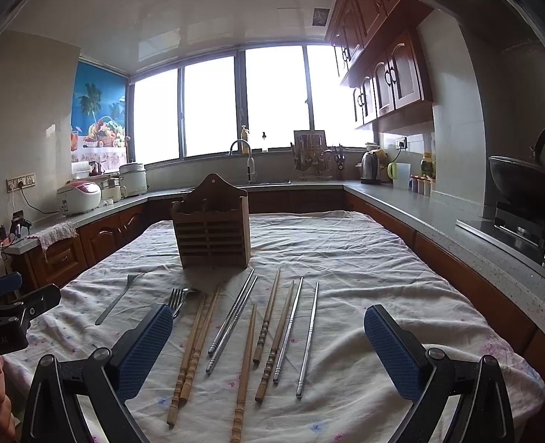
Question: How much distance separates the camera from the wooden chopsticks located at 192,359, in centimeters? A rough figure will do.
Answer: 21 cm.

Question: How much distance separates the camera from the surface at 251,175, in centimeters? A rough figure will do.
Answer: 189 cm.

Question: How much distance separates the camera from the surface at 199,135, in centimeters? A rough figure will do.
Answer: 219 cm.

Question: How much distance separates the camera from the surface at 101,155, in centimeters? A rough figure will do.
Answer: 173 cm.

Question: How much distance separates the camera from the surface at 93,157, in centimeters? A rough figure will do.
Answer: 162 cm.

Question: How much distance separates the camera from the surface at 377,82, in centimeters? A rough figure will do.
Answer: 122 cm.

